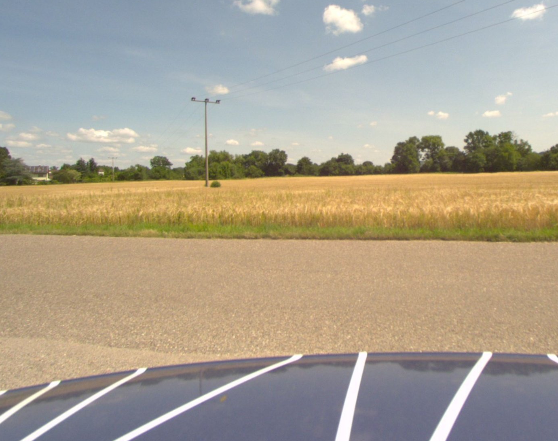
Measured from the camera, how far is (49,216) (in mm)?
13906

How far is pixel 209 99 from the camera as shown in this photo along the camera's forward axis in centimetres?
5367

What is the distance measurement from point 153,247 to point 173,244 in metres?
0.61

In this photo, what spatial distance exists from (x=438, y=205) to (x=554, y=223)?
3.35 m

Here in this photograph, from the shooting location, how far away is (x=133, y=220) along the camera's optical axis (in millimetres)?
12423

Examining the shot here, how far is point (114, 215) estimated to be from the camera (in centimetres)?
1286

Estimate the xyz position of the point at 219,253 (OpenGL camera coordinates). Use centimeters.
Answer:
(-106, -62, -797)

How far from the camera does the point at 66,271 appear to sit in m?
7.37

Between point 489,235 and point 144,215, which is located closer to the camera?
point 489,235

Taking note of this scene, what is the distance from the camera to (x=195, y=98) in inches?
2084

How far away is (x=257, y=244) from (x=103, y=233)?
4828mm

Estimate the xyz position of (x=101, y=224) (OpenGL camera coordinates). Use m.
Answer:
(-5.15, -0.01, -12.96)

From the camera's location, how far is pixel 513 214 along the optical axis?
7.83 meters

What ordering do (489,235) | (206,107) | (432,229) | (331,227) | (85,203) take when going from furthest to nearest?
1. (206,107)
2. (85,203)
3. (331,227)
4. (432,229)
5. (489,235)

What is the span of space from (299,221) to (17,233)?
26.8ft

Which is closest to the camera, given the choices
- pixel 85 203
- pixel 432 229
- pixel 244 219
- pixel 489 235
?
pixel 489 235

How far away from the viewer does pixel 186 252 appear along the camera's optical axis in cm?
837

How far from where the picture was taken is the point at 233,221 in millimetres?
10715

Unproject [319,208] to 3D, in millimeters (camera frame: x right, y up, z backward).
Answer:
(1247, 330, -10609)

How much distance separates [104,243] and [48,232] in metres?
2.74

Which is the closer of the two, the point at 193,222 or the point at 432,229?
the point at 432,229

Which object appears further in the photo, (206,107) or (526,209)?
(206,107)

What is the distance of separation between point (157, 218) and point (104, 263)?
4.31 meters
